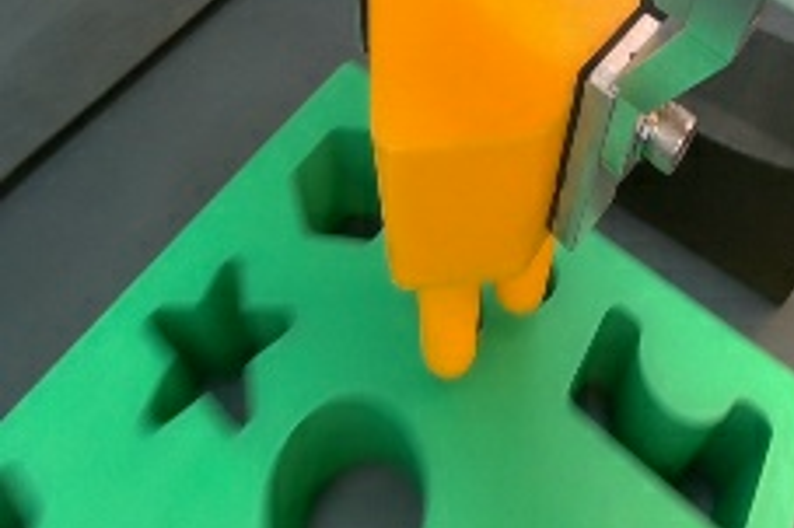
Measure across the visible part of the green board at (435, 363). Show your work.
True size ≈ 26.3 cm
Opposite edges: (61, 363), (774, 363)
Size in pixels = 774 - 61 = 713 px
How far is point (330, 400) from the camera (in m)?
0.19
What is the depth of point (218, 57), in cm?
36.0
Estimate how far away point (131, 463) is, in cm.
18.5
